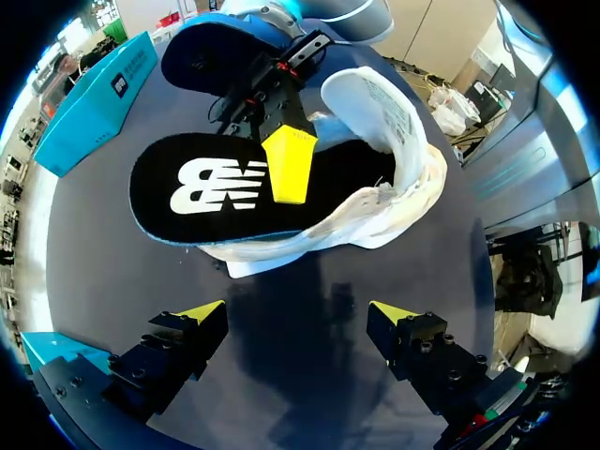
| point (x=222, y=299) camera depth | 19.1 cm |
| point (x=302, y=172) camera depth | 10.2 cm |
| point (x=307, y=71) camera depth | 10.7 cm |
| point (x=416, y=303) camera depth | 20.0 cm |
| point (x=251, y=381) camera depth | 16.9 cm |
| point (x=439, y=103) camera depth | 133.6 cm |
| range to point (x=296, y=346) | 18.3 cm |
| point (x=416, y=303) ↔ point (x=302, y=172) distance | 21.1 cm |
